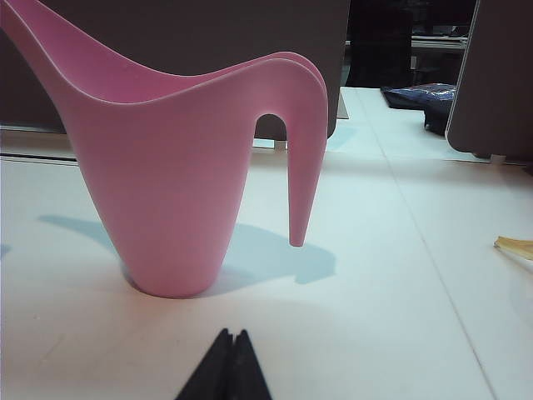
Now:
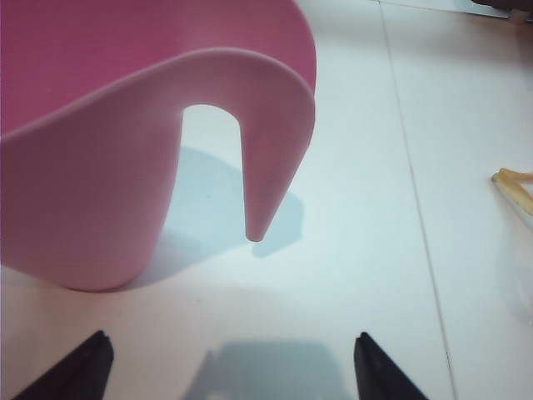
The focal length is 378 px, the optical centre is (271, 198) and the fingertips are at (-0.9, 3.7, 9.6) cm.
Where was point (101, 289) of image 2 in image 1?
[175, 295]
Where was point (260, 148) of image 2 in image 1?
[298, 137]
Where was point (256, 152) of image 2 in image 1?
[296, 140]
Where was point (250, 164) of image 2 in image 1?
[293, 153]
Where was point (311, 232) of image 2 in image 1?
[342, 271]
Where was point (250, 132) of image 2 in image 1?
[293, 125]
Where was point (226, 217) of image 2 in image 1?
[273, 260]
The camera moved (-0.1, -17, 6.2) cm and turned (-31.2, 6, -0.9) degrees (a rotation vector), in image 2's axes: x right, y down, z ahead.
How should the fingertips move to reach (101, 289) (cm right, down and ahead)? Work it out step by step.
Match in image 1: (175, 295)
Lens distortion: small
With the camera's turn undone = (175, 295) rotated by (31.2, -6, 0.9) degrees = (129, 81)
Disparity in y = 81 - 289 = -208 px
Pixels from centre = 81 - 198 = -117 px
Depth = (focal length * move down - pixels from centre * move ahead) / disparity = (378 * (-17) - (-117) * 6.2) / (-208) = (-6426 - (-725.4)) / (-208) = -5700.6 / (-208) = 27.4 cm
Right of the camera ≈ -12.2 cm
Down from the camera ≈ 6.5 cm
From the fingertips = (right, down, depth) - fingertips = (-12.2, 6.5, 27.4) - (-0.9, 3.7, 9.6) = (-11.3, 2.8, 17.8) cm
Between the fingers? no
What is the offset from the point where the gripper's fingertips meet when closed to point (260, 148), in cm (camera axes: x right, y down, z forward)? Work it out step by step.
Match in image 1: (298, 137)
Lens distortion: small
With the camera's turn undone = (298, 137) rotated by (31.2, -6, 0.9) degrees = (263, -123)
Disparity in y = -123 - 148 = -271 px
Pixels from centre = -123 - 198 = -321 px
Depth = (focal length * move down - pixels from centre * move ahead) / disparity = (378 * (-17) - (-321) * 6.2) / (-271) = (-6426 - (-1990.2)) / (-271) = -4435.8 / (-271) = 16.4 cm
Right of the camera = (x - centre x) * depth / focal length = (260 - 271) * 16.4 / 378 = -0.5 cm
Down from the camera = (y - centre y) * depth / focal length = (148 - 198) * 16.4 / 378 = -2.2 cm
From the fingertips = (right, down, depth) - fingertips = (-0.5, -2.2, 16.4) - (-0.9, 3.7, 9.6) = (0.4, -5.9, 6.8) cm
Between the fingers? no
